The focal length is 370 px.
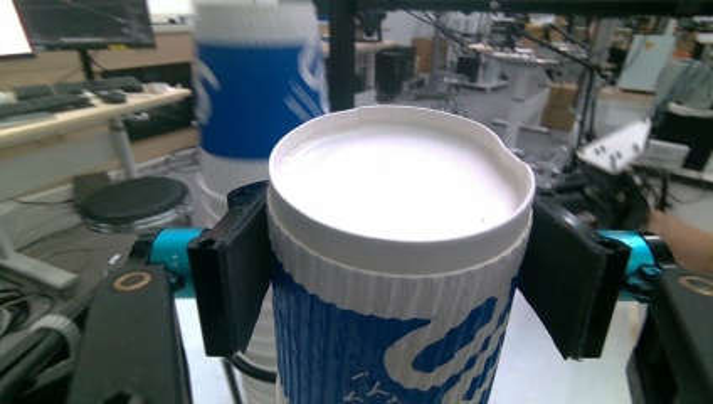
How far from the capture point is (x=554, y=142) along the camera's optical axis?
116.85 inches

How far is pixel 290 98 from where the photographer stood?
0.178 metres

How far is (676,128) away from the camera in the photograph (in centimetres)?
235.7

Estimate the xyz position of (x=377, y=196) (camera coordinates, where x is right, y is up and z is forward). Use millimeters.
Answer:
(5, 1, 81)

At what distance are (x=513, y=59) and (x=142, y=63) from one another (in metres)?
2.186

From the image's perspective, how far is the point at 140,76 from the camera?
7.592 ft

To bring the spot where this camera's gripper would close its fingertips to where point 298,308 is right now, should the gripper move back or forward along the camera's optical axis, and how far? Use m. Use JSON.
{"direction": "back", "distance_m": 0.034}

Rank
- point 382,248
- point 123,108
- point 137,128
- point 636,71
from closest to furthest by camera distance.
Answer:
point 382,248
point 123,108
point 137,128
point 636,71

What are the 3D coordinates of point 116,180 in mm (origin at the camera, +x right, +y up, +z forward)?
(-1421, 121, 2146)

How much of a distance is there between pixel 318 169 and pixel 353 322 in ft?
0.119

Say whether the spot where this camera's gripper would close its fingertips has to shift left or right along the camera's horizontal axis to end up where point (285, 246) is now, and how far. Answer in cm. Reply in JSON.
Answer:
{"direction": "left", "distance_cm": 2.5}

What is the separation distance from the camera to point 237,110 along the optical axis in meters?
0.175

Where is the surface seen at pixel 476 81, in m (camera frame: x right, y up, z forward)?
(1.549, 1.547, 4.703)

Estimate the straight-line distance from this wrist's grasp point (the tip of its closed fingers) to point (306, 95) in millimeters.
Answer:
98

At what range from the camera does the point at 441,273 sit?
6.7cm

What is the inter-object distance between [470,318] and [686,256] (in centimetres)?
46.4

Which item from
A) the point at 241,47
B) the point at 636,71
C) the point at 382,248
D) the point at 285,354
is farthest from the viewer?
the point at 636,71

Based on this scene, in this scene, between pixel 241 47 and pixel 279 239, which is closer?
pixel 279 239

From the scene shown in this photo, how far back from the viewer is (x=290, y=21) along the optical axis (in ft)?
0.550

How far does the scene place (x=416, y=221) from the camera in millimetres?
74

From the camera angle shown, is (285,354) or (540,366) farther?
(540,366)

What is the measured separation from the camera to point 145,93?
4.935ft

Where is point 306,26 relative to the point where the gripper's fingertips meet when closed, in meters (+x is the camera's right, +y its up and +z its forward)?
(-0.033, 0.091, 0.060)

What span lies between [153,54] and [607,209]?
269.5 centimetres

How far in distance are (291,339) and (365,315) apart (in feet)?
0.079
